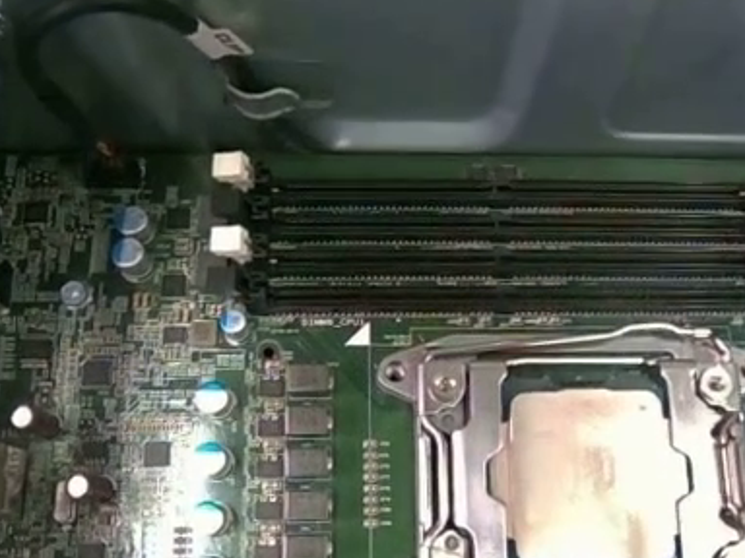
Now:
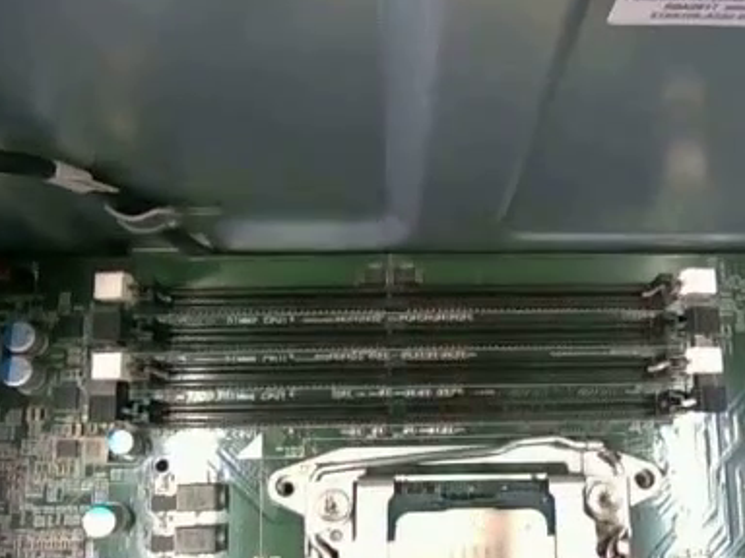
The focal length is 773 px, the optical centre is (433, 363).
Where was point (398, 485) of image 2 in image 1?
[510, 368]
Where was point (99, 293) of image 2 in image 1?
[218, 171]
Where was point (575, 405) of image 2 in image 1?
[678, 297]
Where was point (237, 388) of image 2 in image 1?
[345, 276]
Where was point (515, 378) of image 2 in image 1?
[618, 271]
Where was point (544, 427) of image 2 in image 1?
[648, 318]
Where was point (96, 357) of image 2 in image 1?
[214, 232]
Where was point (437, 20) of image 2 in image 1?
out of view
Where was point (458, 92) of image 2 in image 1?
out of view
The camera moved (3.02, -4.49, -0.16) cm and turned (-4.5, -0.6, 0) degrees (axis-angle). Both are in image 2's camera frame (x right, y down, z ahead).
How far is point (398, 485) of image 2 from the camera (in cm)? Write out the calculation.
In image 1: (510, 368)
Lens distortion: small
Without the rotation = (510, 368) rotated by (4.5, 0.6, 0) degrees = (518, 307)
Shift in y = 307 − 485 = -178 px
Pixels from centre = 307 − 363 = -56 px
Depth = (focal length × move down − pixels from centre × move ahead) ÷ shift = (773 × (-4.49) − (-56) × (-0.16)) ÷ (-178) = (-3470.77 − 8.96) ÷ (-178) = -3479.73 ÷ (-178) = 19.5 cm
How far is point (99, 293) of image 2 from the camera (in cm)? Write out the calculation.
In image 1: (218, 171)
Lens distortion: small
Without the rotation = (218, 171) rotated by (4.5, 0.6, 0) degrees = (222, 106)
Shift in y = 106 − 293 = -187 px
Pixels from centre = 106 − 363 = -257 px
Depth = (focal length × move down − pixels from centre × move ahead) ÷ shift = (773 × (-4.49) − (-257) × (-0.16)) ÷ (-187) = (-3470.77 − 41.12) ÷ (-187) = -3511.89 ÷ (-187) = 18.8 cm
